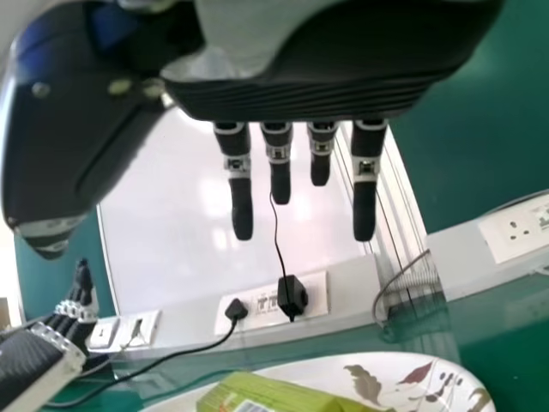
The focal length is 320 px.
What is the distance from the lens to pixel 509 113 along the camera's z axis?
1.570 ft

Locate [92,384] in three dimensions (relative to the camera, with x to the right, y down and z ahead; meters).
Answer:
(-0.371, 0.331, 0.476)

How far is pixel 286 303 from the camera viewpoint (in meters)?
0.467

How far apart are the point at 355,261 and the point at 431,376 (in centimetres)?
36.0

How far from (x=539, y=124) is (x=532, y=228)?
200mm

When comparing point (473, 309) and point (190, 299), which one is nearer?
point (473, 309)

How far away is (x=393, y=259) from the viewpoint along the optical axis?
0.545 m

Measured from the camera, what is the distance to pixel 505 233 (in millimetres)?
421

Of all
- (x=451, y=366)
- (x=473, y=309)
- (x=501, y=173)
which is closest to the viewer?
(x=451, y=366)

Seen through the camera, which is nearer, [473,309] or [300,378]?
[300,378]

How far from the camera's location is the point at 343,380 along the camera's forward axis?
0.836ft

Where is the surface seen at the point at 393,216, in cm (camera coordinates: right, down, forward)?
(17.7, 1.8, 55.2)

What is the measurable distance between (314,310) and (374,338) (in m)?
0.128

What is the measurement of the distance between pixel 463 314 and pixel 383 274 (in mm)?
202

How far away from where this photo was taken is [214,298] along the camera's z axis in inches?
24.84

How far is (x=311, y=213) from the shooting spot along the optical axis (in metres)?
0.599

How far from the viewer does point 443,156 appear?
52.2 cm

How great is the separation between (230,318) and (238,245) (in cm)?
15.3

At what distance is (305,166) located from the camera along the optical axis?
1.999 ft

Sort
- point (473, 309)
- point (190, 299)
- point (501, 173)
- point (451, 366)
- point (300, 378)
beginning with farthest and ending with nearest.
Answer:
1. point (190, 299)
2. point (501, 173)
3. point (473, 309)
4. point (300, 378)
5. point (451, 366)

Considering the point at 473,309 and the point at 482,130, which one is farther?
the point at 482,130

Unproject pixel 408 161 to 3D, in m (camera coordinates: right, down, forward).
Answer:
(0.204, -0.078, 0.544)

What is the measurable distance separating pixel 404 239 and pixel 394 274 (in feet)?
0.209
